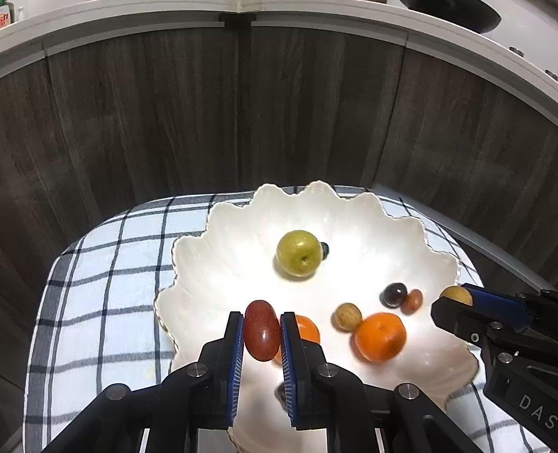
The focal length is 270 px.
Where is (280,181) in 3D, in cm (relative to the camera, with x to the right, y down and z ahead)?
(0.5, -12.3, 72.0)

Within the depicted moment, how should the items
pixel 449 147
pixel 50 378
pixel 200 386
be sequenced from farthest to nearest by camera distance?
pixel 449 147 > pixel 50 378 > pixel 200 386

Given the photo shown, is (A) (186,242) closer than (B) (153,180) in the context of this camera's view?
Yes

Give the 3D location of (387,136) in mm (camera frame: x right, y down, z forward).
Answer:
(224, -188, 496)

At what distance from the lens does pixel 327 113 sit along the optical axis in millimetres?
541

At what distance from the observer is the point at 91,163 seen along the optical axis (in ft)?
1.231

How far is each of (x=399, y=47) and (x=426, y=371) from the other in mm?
509

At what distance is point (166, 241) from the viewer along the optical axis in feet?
1.026

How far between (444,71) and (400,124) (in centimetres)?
15.0

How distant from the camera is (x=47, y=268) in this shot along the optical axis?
0.349 metres

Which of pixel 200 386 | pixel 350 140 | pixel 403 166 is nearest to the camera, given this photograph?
pixel 200 386

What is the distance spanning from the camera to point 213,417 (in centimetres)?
6.0

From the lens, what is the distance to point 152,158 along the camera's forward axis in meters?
0.497

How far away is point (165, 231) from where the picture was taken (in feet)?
1.074

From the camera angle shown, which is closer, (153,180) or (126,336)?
(126,336)

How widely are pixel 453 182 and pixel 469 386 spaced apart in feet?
1.324

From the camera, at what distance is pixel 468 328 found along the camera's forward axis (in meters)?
0.107

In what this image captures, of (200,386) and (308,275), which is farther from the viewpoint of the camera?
(308,275)

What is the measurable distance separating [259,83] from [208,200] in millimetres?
375

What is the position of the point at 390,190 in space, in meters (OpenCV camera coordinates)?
(0.250, -0.085, 0.557)

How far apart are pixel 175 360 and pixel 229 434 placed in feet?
0.198

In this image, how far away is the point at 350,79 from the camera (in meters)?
0.470

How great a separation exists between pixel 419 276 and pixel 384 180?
33.7cm
